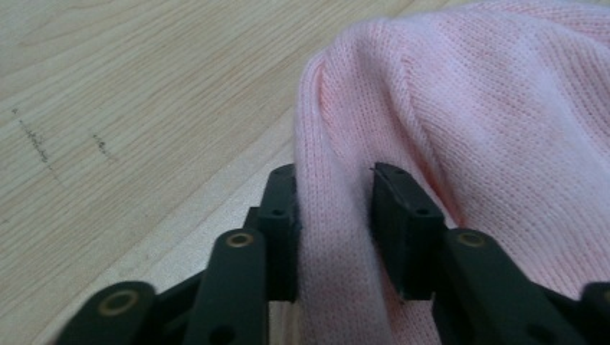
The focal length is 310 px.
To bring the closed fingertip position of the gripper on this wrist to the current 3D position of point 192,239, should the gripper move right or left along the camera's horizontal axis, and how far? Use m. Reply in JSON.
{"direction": "left", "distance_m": 0.053}

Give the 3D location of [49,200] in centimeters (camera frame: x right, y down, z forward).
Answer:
(-10.2, 1.1, 12.4)

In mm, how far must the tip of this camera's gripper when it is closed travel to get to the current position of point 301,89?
39

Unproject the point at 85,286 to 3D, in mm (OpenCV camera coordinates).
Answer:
(-83, 43, 116)

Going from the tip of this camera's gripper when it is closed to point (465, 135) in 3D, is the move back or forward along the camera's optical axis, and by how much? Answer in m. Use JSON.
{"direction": "back", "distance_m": 0.018}

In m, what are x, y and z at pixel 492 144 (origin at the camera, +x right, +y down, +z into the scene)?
(0.057, -0.009, 0.095)

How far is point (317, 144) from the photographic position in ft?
0.32

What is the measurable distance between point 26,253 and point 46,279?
14 mm

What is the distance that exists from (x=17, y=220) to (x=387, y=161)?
14.4 centimetres

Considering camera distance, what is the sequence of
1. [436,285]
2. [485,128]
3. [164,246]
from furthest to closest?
[164,246] > [485,128] > [436,285]

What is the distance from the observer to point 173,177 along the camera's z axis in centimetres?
12.4

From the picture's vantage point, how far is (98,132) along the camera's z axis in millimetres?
129

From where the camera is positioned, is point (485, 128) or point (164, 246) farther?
point (164, 246)

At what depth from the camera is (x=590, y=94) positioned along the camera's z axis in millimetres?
102

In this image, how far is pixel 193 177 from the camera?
0.12m

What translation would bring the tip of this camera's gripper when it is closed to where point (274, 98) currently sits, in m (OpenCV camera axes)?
(-0.023, -0.038, 0.017)

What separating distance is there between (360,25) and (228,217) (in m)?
0.09

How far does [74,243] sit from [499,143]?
15.6 centimetres

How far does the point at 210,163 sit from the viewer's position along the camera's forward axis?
0.12 meters

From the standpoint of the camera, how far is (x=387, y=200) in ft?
0.28

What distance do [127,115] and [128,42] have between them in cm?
3.5

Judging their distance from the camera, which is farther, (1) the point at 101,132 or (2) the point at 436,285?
(1) the point at 101,132

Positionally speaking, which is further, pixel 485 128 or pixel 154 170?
pixel 154 170

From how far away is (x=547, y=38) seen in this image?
0.11 meters

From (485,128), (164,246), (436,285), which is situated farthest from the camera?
(164,246)

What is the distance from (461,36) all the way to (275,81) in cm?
7.2

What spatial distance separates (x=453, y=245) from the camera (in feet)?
0.22
